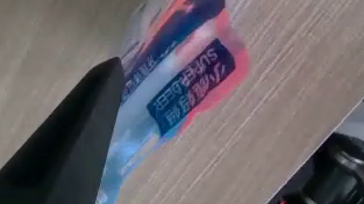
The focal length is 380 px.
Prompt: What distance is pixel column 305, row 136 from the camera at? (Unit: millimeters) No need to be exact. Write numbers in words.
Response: three hundred twenty millimetres

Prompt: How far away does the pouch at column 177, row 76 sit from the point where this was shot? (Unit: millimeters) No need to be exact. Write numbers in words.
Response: one hundred forty-one millimetres

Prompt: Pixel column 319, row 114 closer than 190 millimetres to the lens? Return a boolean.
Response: false

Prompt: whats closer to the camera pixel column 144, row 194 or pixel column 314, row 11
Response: pixel column 314, row 11

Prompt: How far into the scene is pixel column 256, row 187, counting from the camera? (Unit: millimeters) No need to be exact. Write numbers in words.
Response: three hundred fifty-one millimetres

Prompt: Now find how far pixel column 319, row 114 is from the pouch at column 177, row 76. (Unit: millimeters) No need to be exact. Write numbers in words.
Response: two hundred seven millimetres

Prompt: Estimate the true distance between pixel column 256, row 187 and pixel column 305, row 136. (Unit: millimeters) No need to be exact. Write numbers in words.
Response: sixty-nine millimetres

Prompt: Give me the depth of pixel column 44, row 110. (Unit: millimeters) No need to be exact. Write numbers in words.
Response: three hundred eighty millimetres

